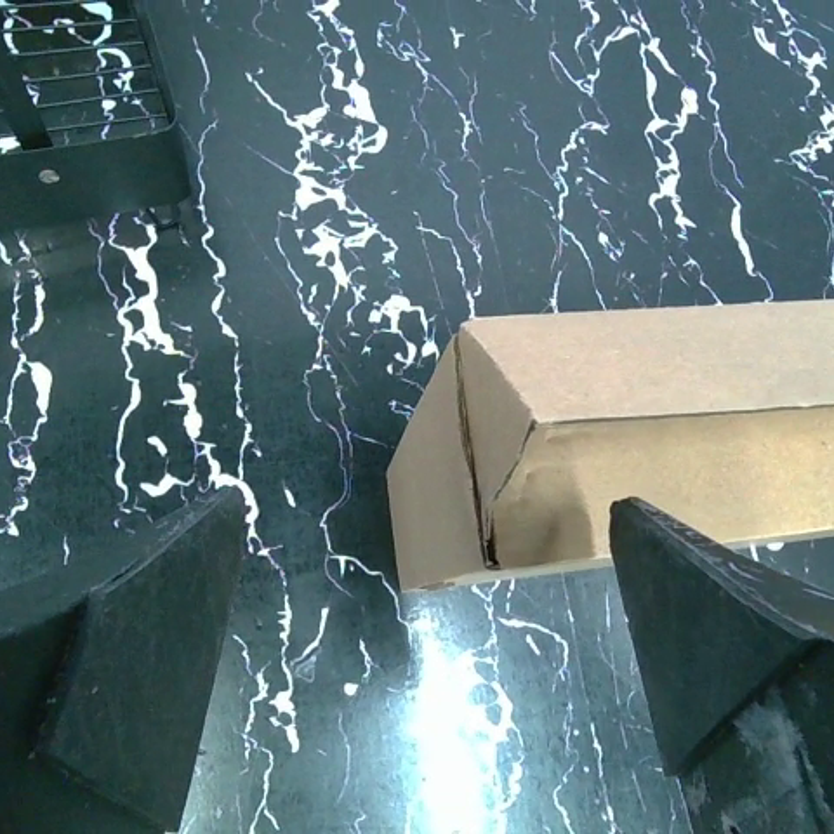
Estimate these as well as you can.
<question>Figure out the distance from the fingertips to the cardboard @ (822, 391). Roughly is fine.</question>
<answer>About 91 millimetres from the cardboard @ (822, 391).</answer>
